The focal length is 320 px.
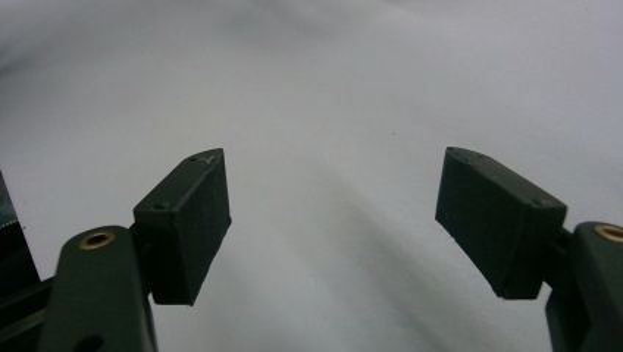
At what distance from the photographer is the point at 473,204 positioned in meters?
0.087

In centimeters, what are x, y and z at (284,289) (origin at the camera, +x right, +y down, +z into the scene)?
(-1.2, 5.1, 14.1)

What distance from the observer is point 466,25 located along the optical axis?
210 millimetres

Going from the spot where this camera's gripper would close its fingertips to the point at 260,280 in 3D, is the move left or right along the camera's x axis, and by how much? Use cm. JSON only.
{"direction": "left", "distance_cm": 3.2}

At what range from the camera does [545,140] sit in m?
0.156

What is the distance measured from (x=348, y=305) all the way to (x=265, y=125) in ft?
0.378

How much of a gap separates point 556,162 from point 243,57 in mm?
204

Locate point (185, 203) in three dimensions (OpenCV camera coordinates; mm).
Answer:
(-29, 6, 73)

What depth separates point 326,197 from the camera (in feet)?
0.533

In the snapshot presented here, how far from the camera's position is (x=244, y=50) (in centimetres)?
24.1

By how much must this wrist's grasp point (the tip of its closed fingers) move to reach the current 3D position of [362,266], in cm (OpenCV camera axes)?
(1.4, 3.3, 2.8)

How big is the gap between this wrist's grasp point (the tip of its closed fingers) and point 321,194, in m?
0.052

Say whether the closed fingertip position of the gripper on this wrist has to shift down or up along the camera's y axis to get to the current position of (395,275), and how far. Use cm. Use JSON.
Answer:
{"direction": "down", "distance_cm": 3.6}

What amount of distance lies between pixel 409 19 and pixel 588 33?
104 millimetres

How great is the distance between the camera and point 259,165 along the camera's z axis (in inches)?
7.15

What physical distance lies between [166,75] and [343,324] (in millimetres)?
218

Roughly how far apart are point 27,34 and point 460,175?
16.88 inches

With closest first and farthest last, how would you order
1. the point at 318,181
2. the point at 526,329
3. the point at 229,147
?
the point at 526,329
the point at 318,181
the point at 229,147

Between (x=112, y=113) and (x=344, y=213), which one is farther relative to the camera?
(x=112, y=113)

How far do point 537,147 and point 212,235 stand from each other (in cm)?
15.5

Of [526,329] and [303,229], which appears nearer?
[526,329]

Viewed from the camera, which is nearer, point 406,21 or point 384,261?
point 384,261

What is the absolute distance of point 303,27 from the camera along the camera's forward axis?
0.796ft

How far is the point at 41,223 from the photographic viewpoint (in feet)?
0.627

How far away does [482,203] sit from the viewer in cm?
8.3

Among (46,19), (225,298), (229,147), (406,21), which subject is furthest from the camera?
(46,19)

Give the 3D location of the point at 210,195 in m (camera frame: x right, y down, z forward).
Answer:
(-0.028, 0.006, 0.089)
